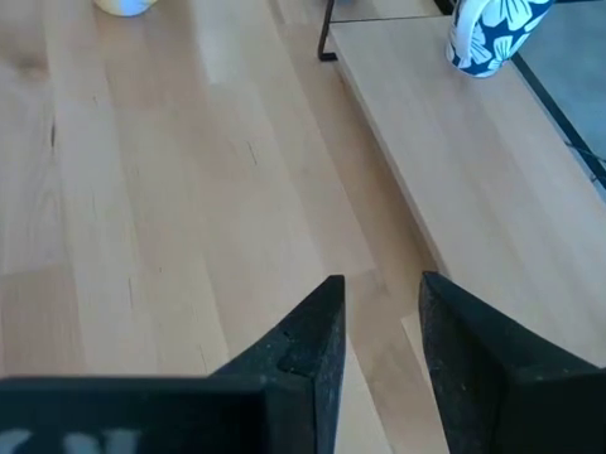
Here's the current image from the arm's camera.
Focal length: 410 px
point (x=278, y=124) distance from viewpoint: 42.1 cm
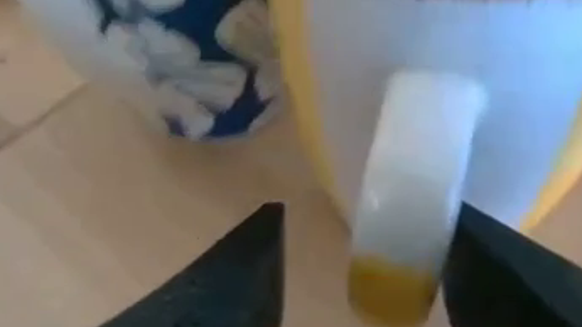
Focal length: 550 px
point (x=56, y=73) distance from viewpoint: 31.9 cm
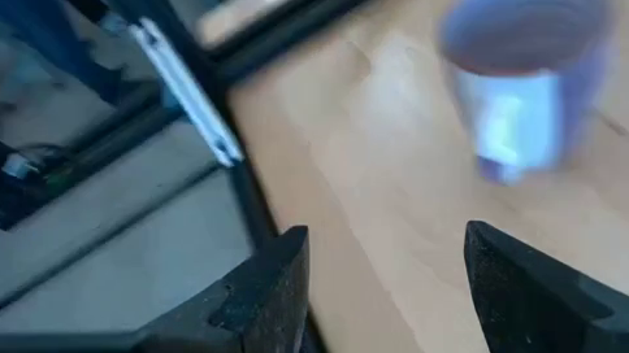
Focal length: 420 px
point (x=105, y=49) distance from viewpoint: 258.2 cm
